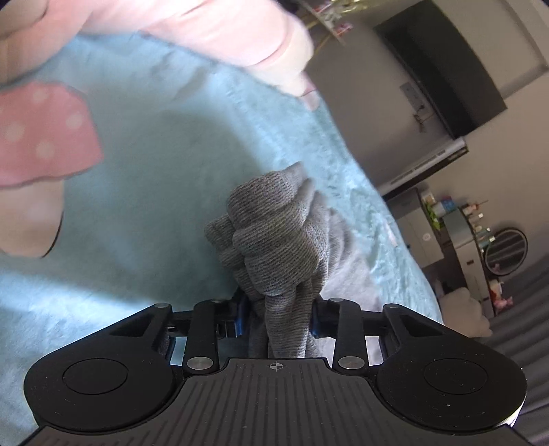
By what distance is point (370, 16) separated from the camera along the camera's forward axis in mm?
1269

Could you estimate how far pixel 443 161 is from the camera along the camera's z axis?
130.6cm

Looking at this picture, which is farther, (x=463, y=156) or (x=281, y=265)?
(x=463, y=156)

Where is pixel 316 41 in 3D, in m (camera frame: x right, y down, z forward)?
(0.292, -1.312, 1.465)

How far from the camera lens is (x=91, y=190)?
0.425 ft

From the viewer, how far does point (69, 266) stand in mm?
105

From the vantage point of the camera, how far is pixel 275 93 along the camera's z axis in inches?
16.51

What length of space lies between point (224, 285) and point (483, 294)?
76.20 inches

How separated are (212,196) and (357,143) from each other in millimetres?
1738

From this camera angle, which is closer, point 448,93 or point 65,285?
point 65,285

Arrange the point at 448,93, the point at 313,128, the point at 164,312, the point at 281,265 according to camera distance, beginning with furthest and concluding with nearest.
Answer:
the point at 448,93, the point at 313,128, the point at 281,265, the point at 164,312

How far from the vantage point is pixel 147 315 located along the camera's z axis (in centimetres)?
8.3

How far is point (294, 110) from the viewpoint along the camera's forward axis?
442 millimetres

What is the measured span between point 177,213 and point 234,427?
15.7 centimetres

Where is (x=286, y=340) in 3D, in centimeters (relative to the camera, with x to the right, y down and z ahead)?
(0.6, 5.9, 12.4)

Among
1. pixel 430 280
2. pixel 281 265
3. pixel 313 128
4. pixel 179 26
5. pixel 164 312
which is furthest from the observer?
pixel 430 280

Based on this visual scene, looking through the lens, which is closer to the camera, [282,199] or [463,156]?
[282,199]

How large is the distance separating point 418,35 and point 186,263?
1901mm

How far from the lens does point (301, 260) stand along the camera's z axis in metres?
0.128

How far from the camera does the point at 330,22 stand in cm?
118.7

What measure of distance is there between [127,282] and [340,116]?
1851 millimetres

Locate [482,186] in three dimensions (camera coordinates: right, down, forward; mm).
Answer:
(1477, -283, 1374)

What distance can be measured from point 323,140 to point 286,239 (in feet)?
1.298
